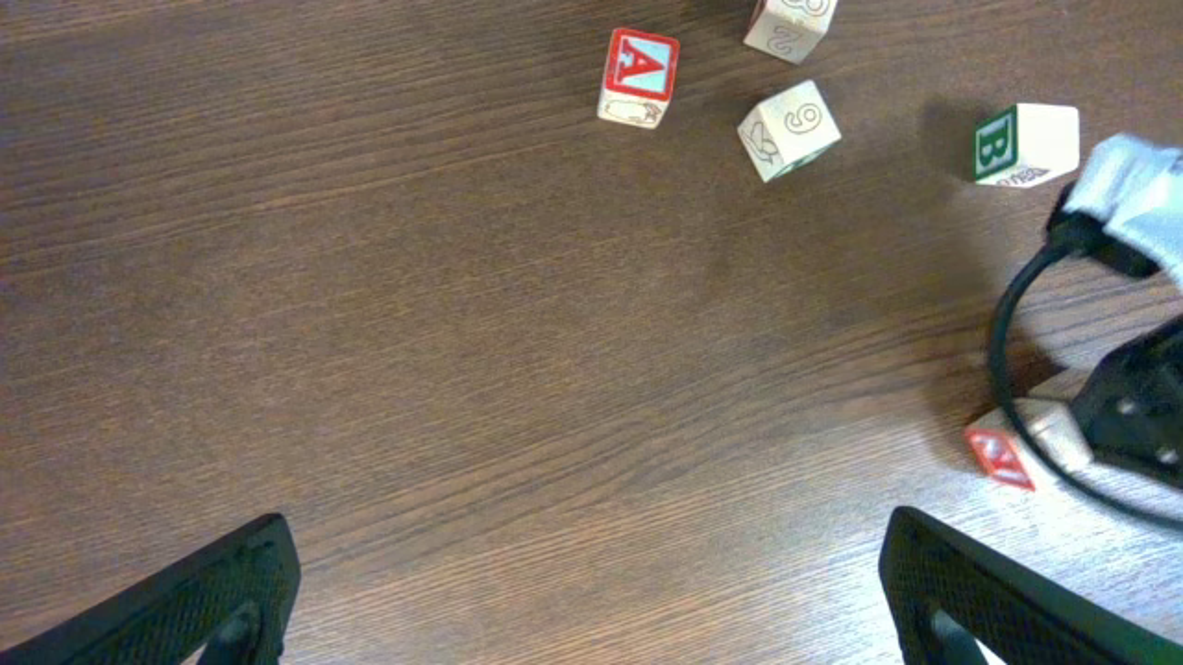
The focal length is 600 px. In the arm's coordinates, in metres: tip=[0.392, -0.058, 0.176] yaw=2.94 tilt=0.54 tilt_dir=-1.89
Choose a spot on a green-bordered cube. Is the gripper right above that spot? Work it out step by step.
Green-bordered cube: at (1028, 139)
Spot straight below the gripper: (563, 438)
Error right in the picture ≈ 0.212 m
Error up in the picture ≈ 0.140 m
Picture right, in the arm's axes = (cos(yaw), sin(yaw)) = (cos(2.94), sin(2.94)) = (-0.980, 0.200)
Picture up, in the arm's axes = (-sin(yaw), cos(yaw)) = (-0.200, -0.980)
Move = error right · picture right + error up · picture up = 0.212 · (-0.980, 0.200) + 0.140 · (-0.200, -0.980) = (-0.236, -0.095) m
Goal = tip + move = (0.392, -0.058) + (-0.236, -0.095) = (0.156, -0.153) m
Distance to move = √((-0.236)² + (-0.095)²) = 0.254 m
Lined up (within 0.02 m)? 0.254 ≥ 0.02, so no
